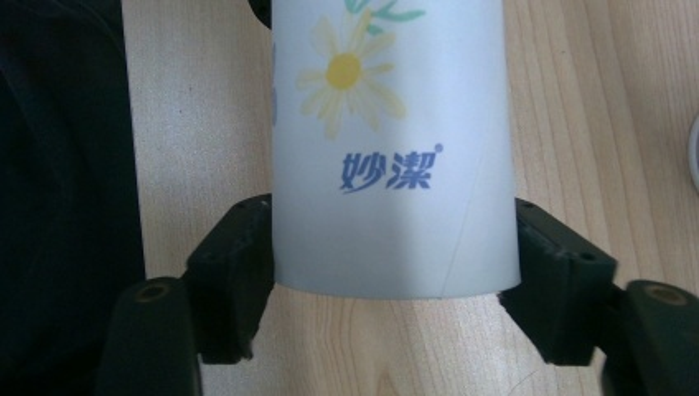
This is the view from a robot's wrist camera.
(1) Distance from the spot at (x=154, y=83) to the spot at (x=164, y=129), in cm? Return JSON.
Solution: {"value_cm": 2.3}
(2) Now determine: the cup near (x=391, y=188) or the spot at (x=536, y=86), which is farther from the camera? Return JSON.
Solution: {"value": "spot at (x=536, y=86)"}
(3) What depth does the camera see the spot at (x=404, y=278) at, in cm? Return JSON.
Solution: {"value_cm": 6.5}
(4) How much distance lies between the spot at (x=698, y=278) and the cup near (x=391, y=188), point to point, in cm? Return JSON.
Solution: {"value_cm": 18.0}
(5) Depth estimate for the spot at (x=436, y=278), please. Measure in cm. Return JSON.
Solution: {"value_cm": 6.5}
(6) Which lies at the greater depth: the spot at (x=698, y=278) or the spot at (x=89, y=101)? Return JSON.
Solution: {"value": "spot at (x=89, y=101)"}
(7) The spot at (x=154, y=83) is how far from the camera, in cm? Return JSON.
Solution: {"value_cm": 16.9}
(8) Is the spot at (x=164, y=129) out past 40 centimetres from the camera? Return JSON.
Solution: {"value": false}
